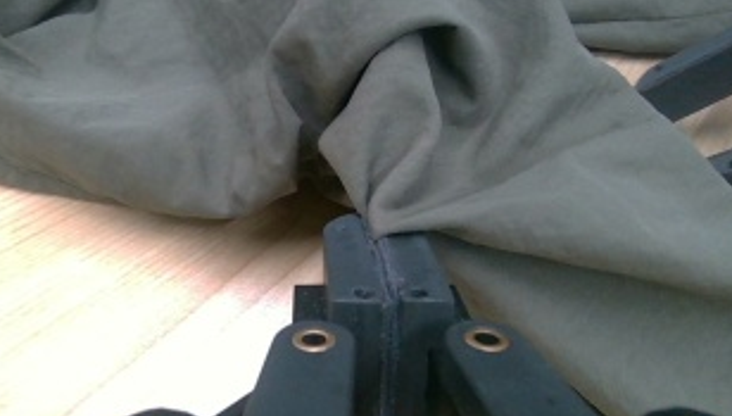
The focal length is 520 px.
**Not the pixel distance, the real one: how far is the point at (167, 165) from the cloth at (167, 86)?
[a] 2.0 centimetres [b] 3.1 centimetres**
b

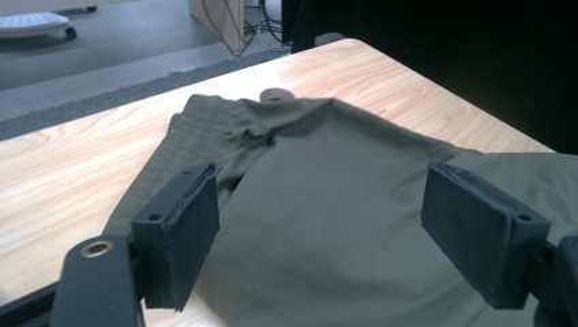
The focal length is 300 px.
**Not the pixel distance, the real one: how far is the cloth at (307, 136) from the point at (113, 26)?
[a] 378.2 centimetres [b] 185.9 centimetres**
b

